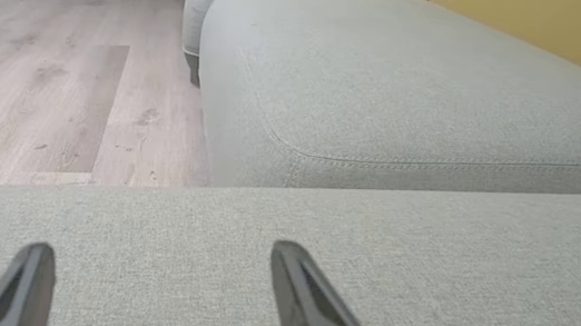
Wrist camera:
Question: is the surface at (95, 224) further away than 6in from cam
True or false?
Answer: true

Question: is the surface at (131, 40) further away than 170in from cam
True or false?
Answer: false

Question: is the surface at (84, 235) further away than 21in from cam
True or false?
Answer: false

Question: is the surface at (335, 43) further away than 60in from cam
True or false?
Answer: false

